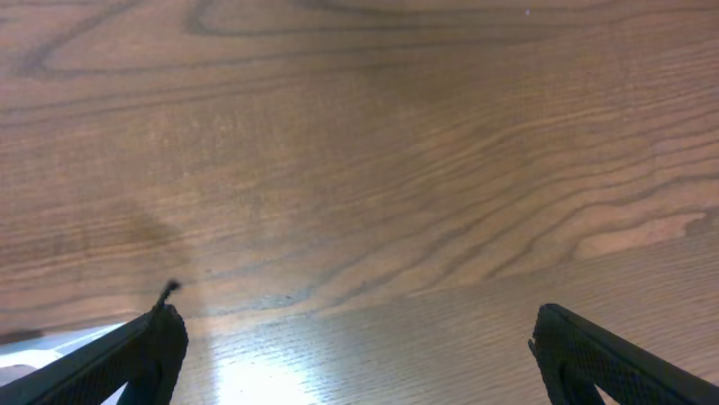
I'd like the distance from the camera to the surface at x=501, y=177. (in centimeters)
around 31.2 cm
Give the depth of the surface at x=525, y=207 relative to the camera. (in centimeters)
around 31.1 cm
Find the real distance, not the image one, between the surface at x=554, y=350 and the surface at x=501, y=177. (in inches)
around 9.6 in
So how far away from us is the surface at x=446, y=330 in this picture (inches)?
around 11.9 in
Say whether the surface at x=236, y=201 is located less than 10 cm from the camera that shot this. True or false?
false
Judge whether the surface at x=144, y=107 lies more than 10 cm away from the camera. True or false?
true
